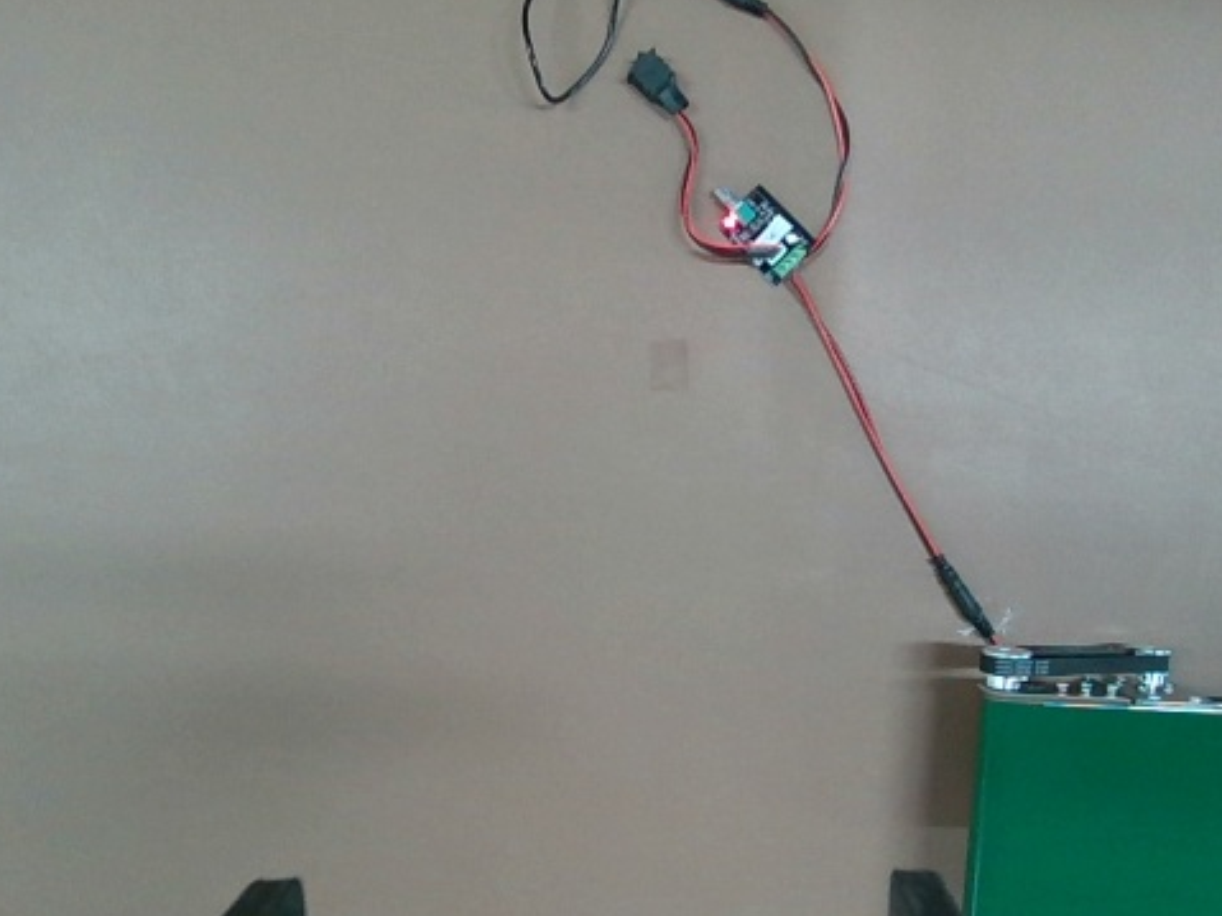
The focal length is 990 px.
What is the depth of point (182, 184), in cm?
56.9
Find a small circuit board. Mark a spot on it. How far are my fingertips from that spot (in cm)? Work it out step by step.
Where the fingertips would meet: at (604, 897), depth ~ 16.4 cm
Small circuit board: at (756, 220), depth ~ 57.6 cm
Ahead = object depth - fingertip depth = 57.6 - 16.4 = 41.2 cm
Right of the fingertips ~ 6.3 cm
Down from the fingertips ~ -23.9 cm
Straight-line distance = sqrt(ahead**2 + right**2 + down**2) = sqrt(41.2**2 + 6.3**2 + (-23.9)**2) = 48.0 cm
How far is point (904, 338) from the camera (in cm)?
59.4
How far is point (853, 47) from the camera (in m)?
0.576
